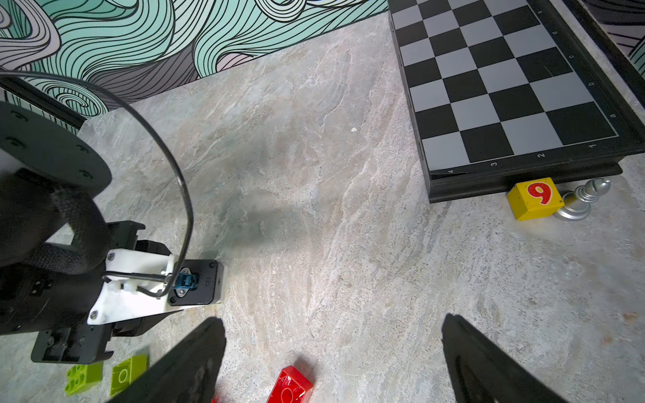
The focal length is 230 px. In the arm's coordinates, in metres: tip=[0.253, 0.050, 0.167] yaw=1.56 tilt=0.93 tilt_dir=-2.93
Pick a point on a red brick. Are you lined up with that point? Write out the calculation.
Red brick: at (289, 386)
Going straight down, the gripper lands at: (374, 318)
Gap right in the image ≈ -0.088 m
Gap up in the image ≈ -0.059 m
Image right, in the arm's axes = (cos(yaw), sin(yaw)) = (cos(1.56), sin(1.56)) = (0.011, 1.000)
Image up, in the arm's axes = (-sin(yaw), cos(yaw)) = (-1.000, 0.011)
Move = gap right × image right + gap up × image up = -0.088 × (0.011, 1.000) + (-0.059) × (-1.000, 0.011) = (0.058, -0.089) m
Goal = tip + move = (0.253, 0.050) + (0.058, -0.089) = (0.311, -0.039) m
Distance to move = √(0.058² + (-0.089)²) = 0.106 m
Lined up (within 0.02 m)? 0.106 ≥ 0.02, so no
